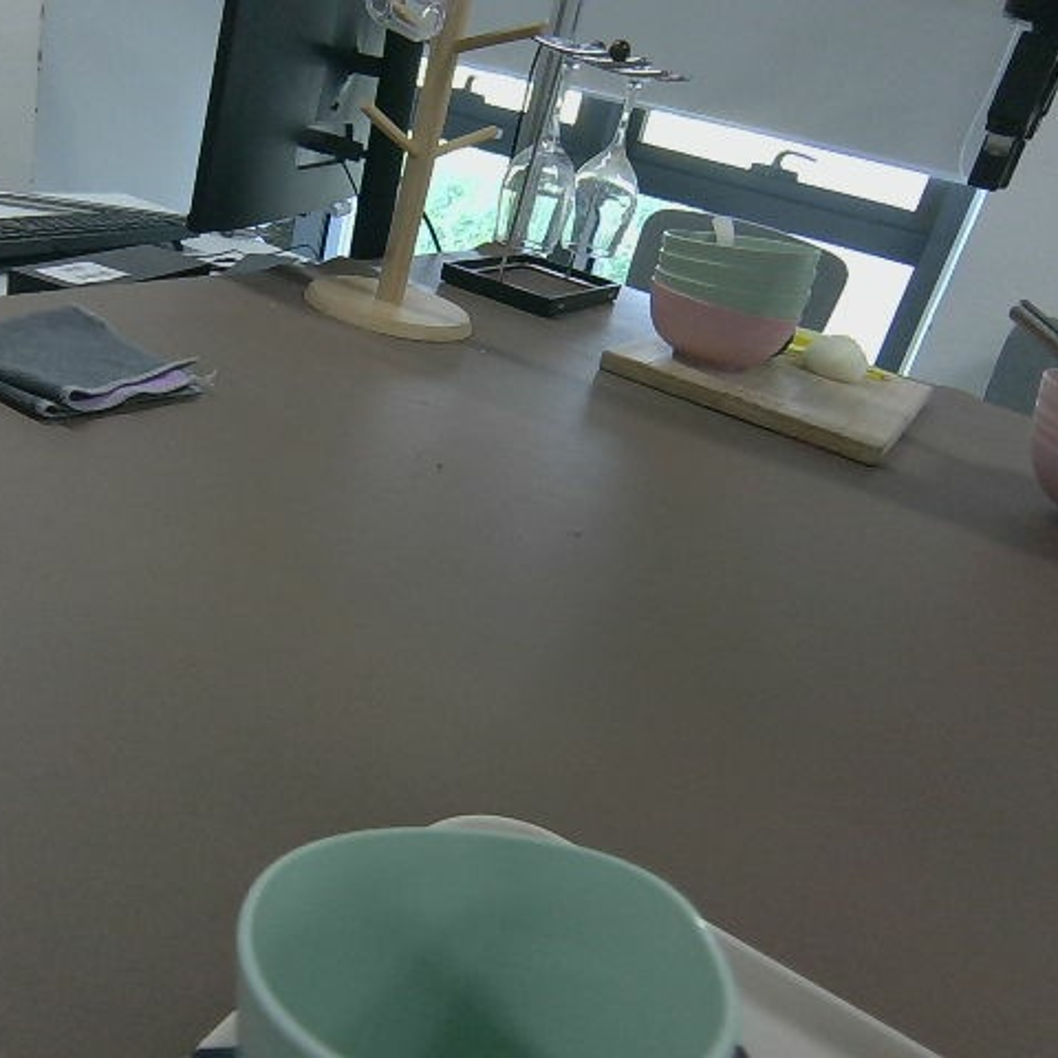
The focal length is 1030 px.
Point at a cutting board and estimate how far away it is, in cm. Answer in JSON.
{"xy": [858, 419], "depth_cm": 84.2}
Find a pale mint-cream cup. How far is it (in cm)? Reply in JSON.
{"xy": [413, 942], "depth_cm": 17.4}
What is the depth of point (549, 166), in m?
1.099
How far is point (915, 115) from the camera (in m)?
2.156
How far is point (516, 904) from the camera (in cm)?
17.3
